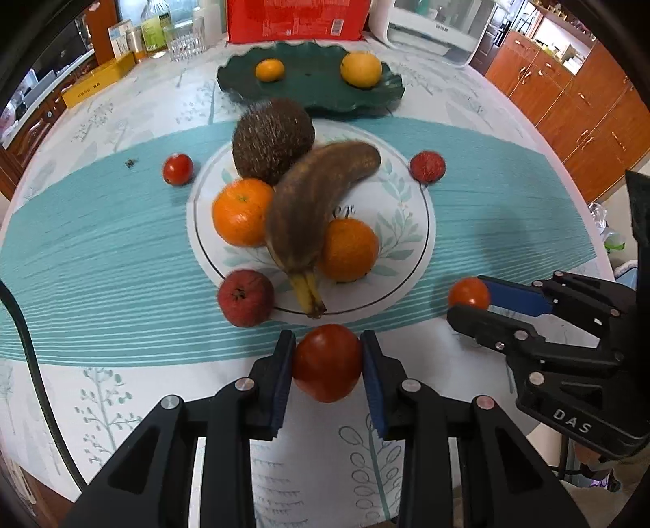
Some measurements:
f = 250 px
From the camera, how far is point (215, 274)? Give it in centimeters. The depth of point (215, 274) is 15.6cm.
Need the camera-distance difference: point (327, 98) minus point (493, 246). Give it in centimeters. The extra depth of point (327, 98) over point (493, 246) is 3.7cm.
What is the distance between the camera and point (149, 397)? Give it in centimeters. The distance from the camera to point (149, 397) comes out to 12.0cm.
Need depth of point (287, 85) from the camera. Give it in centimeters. The z-distance from the camera to point (287, 85) is 24.0cm.
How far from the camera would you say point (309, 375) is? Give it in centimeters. The depth of point (309, 375) is 10.2cm.
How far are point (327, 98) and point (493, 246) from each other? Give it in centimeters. The straight-line distance between point (327, 98) and point (493, 246) is 23.8cm.
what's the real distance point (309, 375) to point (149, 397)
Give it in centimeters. The 3D distance between point (309, 375) and point (149, 397) comes to 11.6cm.
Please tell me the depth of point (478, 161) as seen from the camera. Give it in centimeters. Relative to the camera, point (478, 161) sits at a depth of 24.4cm.
